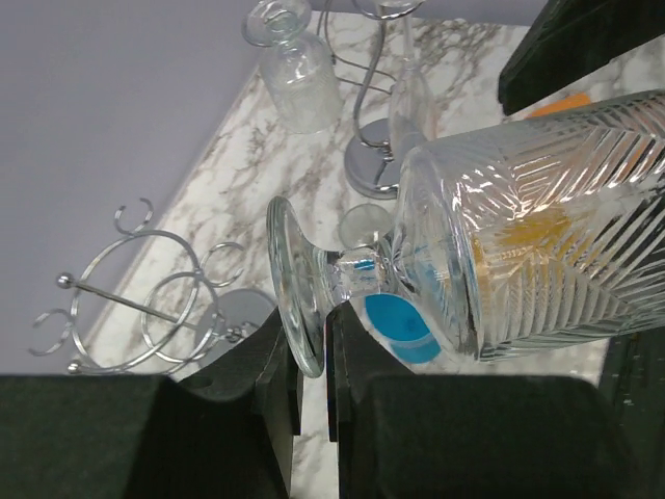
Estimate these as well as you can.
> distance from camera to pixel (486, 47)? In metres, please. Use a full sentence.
From the viewpoint of this photo, pixel (486, 47) is 0.702 m away.
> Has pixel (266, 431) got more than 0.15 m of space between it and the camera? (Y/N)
N.
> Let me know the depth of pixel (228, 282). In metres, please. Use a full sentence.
Seen from the camera, pixel (228, 282) lies at a depth of 0.641 m.
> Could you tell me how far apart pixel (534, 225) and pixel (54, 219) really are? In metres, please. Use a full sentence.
From pixel (534, 225) to pixel (54, 219) it is 0.673 m.
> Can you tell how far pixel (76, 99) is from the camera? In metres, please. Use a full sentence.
From where the picture was taken, pixel (76, 99) is about 0.564 m away.
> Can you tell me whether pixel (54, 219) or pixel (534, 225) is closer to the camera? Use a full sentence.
Comparing pixel (54, 219) and pixel (534, 225), the smaller distance from the camera belongs to pixel (534, 225).
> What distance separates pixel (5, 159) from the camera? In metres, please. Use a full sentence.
From where the picture was taken, pixel (5, 159) is about 0.513 m away.
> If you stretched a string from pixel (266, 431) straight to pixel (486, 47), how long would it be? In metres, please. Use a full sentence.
Pixel (266, 431) and pixel (486, 47) are 0.792 m apart.
